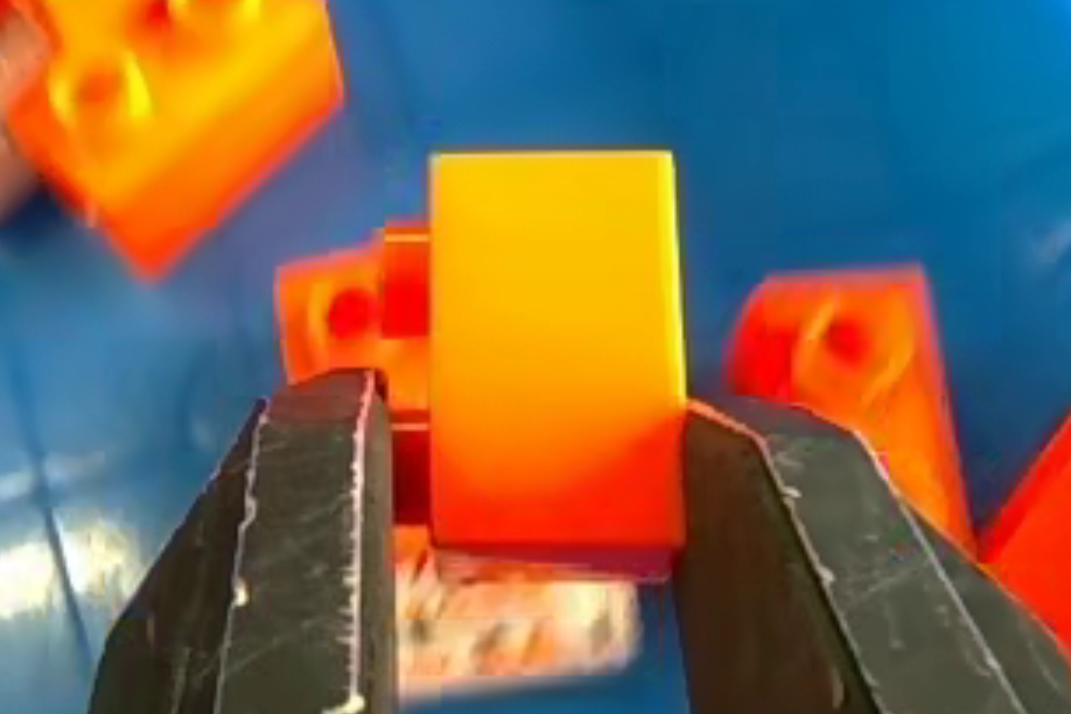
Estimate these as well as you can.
Measured along its longest side, the small orange brick is about 3.1 cm.
The estimated width of the small orange brick is 1.9 cm.
Seen from the camera, the small orange brick lies at a depth of 9.8 cm.
